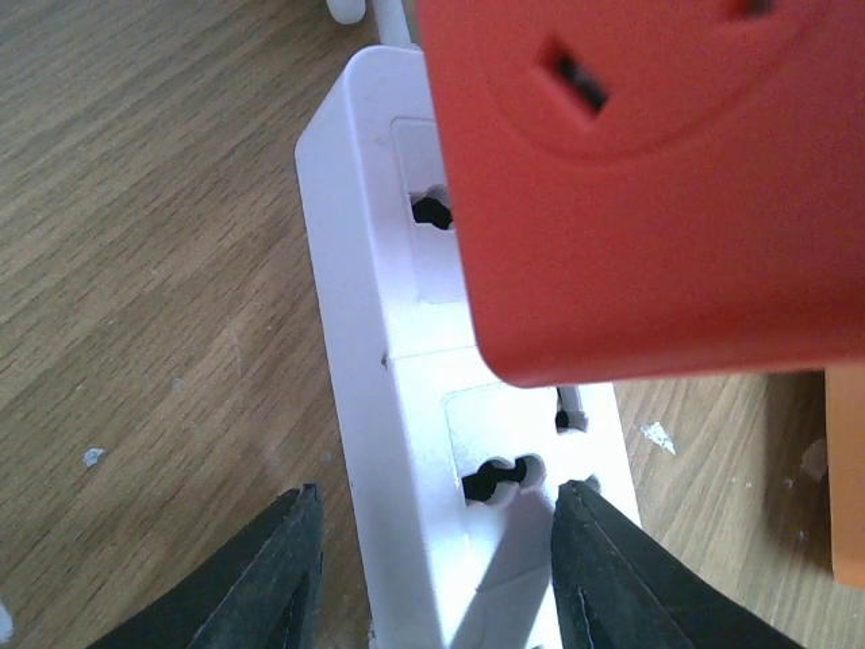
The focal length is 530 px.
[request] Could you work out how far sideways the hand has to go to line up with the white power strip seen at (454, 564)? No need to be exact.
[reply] right 3 mm
